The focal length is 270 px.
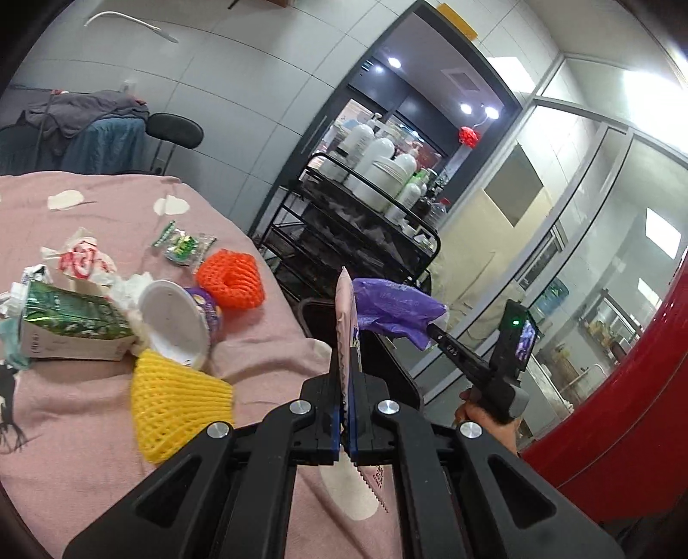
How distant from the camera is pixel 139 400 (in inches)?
4.94

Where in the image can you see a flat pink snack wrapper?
[345, 314]

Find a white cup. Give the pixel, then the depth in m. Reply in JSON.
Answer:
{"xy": [176, 318], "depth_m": 0.202}

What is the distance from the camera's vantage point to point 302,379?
0.258 meters

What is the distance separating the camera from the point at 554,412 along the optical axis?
0.724 metres

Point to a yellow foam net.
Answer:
(176, 409)

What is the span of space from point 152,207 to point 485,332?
1.398 m

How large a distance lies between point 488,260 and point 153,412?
2162mm

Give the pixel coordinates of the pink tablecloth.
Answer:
(78, 409)

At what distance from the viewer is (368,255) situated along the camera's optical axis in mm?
767

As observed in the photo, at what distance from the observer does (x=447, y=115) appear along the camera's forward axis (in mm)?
3575

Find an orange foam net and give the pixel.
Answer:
(232,280)

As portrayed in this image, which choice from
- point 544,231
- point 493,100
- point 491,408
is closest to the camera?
point 491,408

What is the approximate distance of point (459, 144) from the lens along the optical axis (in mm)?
4098

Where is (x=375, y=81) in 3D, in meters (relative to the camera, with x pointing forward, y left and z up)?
(3.253, -0.493, 3.331)

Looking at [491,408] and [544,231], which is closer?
[491,408]

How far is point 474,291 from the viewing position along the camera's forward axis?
2.029m

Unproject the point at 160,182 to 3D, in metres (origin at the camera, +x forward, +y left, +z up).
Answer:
(0.350, 0.322, 0.187)

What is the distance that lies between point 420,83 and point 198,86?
3681mm

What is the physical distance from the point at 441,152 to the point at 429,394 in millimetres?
4538

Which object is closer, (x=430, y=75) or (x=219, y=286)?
(x=219, y=286)

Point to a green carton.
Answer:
(69,323)

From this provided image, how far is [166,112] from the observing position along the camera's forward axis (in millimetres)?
839
